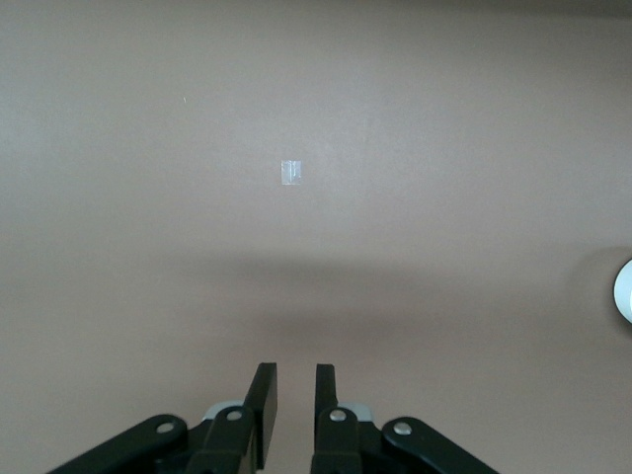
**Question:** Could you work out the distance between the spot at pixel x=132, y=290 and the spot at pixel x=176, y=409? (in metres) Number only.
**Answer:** 0.172

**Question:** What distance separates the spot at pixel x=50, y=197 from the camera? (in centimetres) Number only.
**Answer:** 49.1

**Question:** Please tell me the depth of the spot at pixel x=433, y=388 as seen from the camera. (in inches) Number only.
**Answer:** 20.0

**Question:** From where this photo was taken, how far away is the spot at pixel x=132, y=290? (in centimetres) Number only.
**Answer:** 50.2

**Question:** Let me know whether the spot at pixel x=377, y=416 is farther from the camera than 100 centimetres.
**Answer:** no

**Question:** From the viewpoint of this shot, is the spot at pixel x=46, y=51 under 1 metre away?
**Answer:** yes

